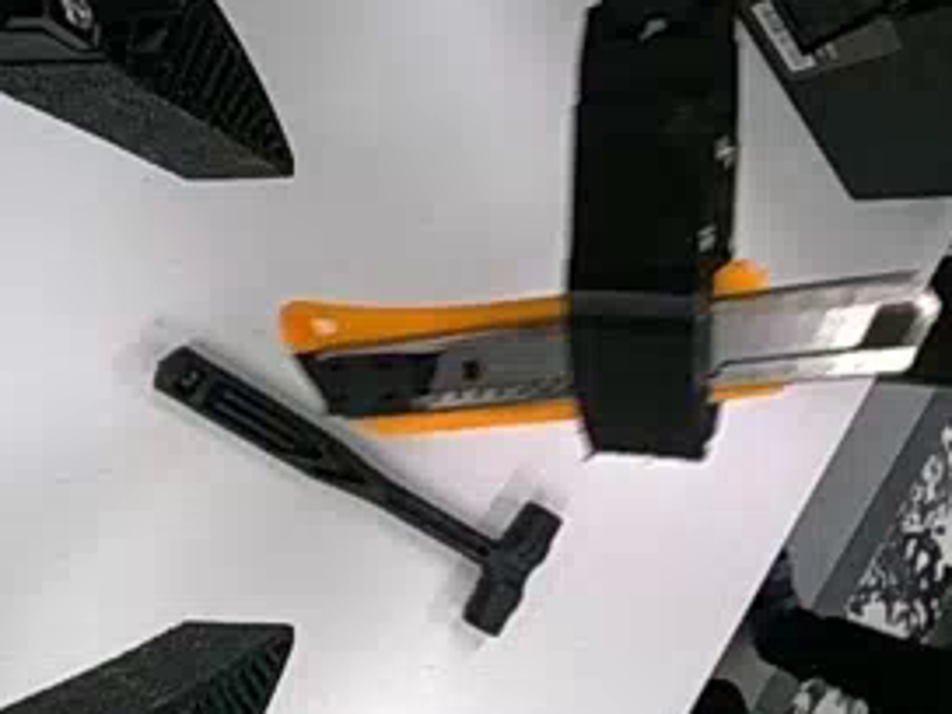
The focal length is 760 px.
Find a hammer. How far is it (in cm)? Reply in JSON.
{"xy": [190, 379], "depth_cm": 30.1}
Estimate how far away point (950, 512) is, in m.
2.084
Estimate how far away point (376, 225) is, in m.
0.348
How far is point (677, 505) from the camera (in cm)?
47.5
